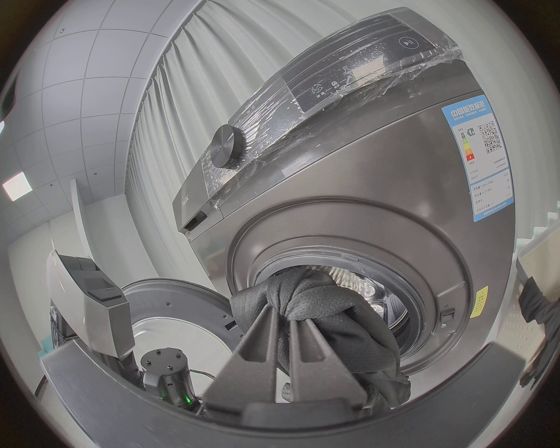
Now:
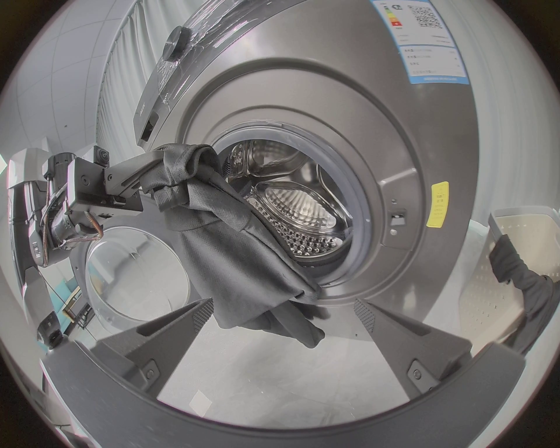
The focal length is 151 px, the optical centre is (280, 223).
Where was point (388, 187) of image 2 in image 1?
[443, 297]
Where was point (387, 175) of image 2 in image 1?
[444, 289]
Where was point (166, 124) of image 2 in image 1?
[217, 228]
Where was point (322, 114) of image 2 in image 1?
[394, 248]
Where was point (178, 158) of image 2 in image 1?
moved
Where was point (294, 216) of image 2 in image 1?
hidden
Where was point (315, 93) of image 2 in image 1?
[390, 232]
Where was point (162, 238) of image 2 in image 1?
[213, 330]
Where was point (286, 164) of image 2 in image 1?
hidden
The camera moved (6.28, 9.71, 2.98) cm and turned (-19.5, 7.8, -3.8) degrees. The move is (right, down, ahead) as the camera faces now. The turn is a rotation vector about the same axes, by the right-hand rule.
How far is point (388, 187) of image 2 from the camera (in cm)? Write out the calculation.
Same point in image 1: (443, 297)
Lens distortion: too large to triangulate
Depth ≈ 14.4 cm
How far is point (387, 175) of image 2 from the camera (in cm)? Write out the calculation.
Same point in image 1: (444, 289)
Lens distortion: too large to triangulate
Depth ≈ 13.7 cm
